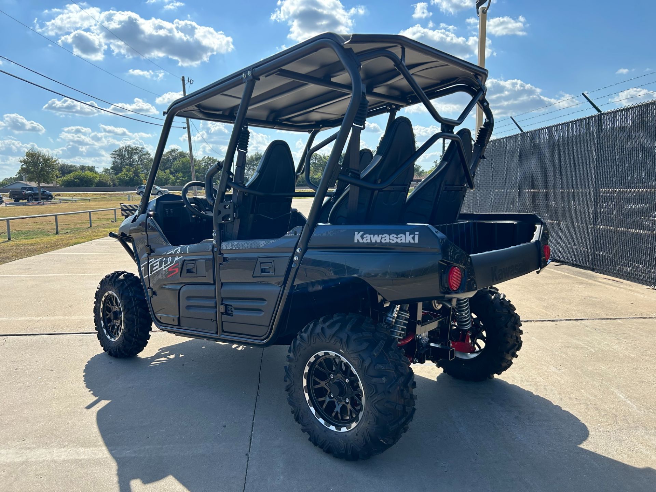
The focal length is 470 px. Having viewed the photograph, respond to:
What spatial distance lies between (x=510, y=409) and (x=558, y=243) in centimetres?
636

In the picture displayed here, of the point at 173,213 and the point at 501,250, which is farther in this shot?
the point at 173,213

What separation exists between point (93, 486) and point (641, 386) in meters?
3.81

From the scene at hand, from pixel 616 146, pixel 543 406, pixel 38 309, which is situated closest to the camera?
pixel 543 406

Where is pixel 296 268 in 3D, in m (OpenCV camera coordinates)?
(-0.20, 0.14, 2.92)

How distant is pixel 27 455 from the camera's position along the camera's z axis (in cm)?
279

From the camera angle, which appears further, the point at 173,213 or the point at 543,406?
the point at 173,213

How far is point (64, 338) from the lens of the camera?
16.1ft

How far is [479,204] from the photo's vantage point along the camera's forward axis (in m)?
11.5

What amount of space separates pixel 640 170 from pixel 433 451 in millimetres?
6048

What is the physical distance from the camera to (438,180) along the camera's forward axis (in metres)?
3.24

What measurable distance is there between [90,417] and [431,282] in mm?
2531

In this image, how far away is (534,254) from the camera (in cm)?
303

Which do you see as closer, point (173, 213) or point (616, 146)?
point (173, 213)

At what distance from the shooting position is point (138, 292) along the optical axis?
4254 mm

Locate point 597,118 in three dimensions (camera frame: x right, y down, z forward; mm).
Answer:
(4407, -2093, 7688)

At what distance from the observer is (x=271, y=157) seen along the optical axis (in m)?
3.62

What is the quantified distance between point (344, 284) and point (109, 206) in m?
34.0

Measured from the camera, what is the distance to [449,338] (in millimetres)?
3475

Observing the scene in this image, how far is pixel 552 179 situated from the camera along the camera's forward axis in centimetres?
881

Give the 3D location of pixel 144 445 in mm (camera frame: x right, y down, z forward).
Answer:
(-1130, 1226, 2891)

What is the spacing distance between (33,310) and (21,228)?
1497 cm

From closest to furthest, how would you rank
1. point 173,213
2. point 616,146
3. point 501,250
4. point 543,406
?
point 501,250 < point 543,406 < point 173,213 < point 616,146
